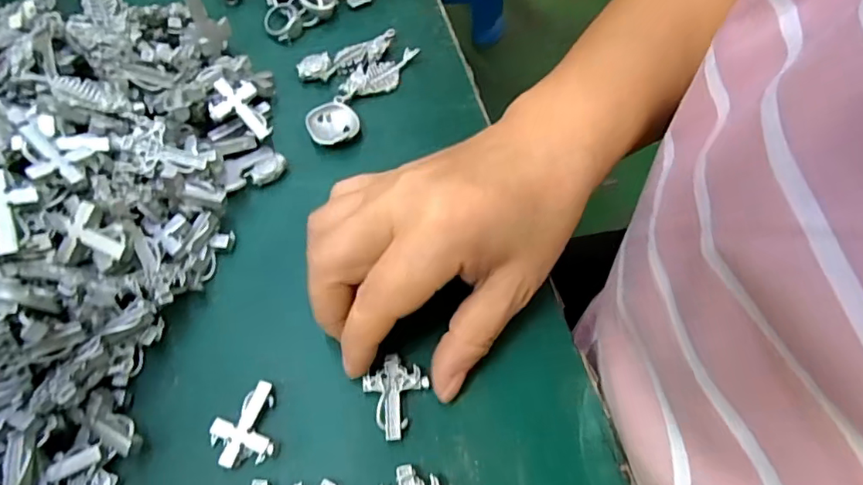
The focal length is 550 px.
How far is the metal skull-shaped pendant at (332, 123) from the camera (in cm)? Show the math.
Endpoints: (308, 133), (358, 115)
Real span ≈ 2.8 cm
Span in pixels = sqrt((358 - 308)^2 + (133 - 115)^2) = 53 px
Depth = focal length * real span / span in pixels = 550 * 2.8 / 53 = 29.1 cm
